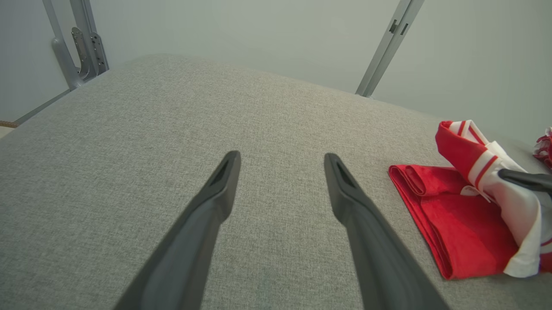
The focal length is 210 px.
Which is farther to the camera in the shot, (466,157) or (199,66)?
(199,66)

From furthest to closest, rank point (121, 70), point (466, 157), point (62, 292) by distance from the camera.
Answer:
point (121, 70) → point (466, 157) → point (62, 292)

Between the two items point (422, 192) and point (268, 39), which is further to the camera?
point (268, 39)

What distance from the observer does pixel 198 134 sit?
24.8 centimetres

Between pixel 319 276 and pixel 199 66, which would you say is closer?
pixel 319 276

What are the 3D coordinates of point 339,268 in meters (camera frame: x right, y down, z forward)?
(0.055, 0.102, 0.175)

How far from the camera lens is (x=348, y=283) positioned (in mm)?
169

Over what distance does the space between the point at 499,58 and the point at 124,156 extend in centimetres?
105.4

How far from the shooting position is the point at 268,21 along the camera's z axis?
64.5cm

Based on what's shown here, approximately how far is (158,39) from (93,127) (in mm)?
606

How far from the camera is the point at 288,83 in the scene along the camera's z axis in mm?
414

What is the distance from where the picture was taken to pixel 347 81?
0.74 meters

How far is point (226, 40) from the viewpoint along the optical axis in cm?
68.6

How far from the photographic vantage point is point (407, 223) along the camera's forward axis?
0.21 meters

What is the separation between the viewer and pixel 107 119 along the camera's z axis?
244 mm

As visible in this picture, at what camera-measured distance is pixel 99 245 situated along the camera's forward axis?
0.15 meters

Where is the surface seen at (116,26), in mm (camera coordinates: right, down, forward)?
(-523, -405, 675)

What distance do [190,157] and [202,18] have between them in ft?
2.01

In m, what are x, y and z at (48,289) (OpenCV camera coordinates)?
(-0.147, 0.093, 0.126)

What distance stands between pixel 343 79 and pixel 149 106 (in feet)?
2.14

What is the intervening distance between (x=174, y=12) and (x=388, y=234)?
811 millimetres

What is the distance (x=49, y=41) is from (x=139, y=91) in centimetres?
56.2

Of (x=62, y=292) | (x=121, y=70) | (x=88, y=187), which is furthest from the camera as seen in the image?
(x=121, y=70)
